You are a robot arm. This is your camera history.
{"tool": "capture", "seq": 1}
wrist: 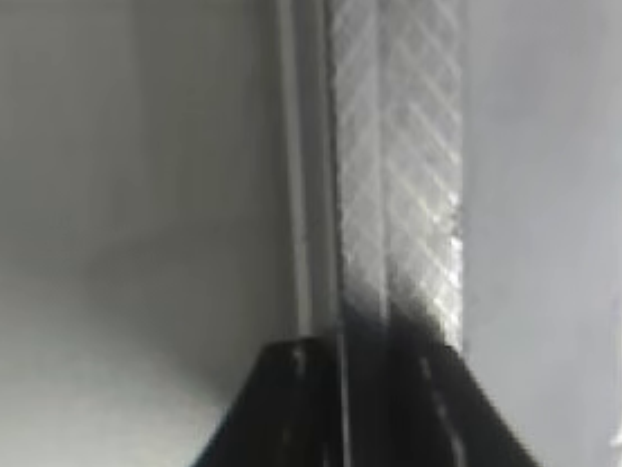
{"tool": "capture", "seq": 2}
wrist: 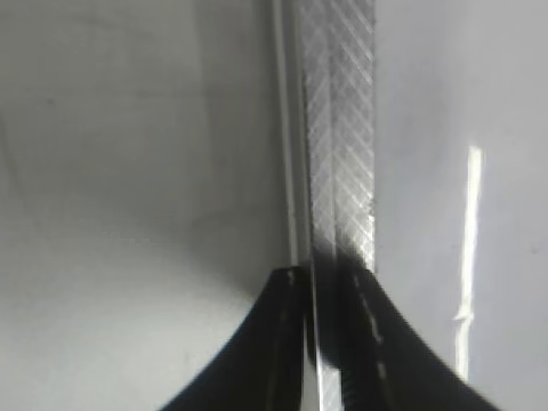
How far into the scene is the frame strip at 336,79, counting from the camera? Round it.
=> roughly 4 inches
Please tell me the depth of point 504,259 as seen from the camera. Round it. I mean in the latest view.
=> roughly 5 inches
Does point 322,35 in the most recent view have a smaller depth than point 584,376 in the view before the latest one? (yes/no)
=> yes
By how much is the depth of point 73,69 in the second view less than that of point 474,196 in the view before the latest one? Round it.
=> 1 inch
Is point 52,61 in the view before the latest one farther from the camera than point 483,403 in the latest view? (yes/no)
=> yes
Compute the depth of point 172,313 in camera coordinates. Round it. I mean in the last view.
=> roughly 5 inches
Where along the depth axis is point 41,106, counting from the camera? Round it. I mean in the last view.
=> roughly 4 inches
